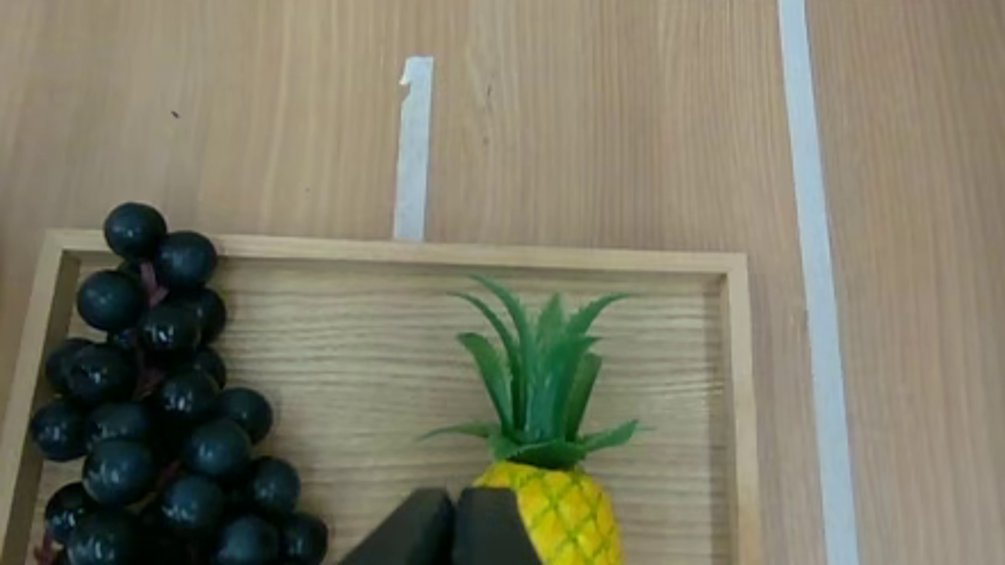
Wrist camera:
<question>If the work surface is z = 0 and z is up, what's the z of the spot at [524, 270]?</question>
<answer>About 1.9 centimetres</answer>
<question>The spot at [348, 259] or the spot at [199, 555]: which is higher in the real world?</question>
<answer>The spot at [199, 555]</answer>
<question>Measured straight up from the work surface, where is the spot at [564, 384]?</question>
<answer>About 6.2 centimetres</answer>
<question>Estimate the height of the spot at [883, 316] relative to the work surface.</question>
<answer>About 0.0 centimetres</answer>
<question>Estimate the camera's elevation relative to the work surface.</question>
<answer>About 33.4 centimetres</answer>
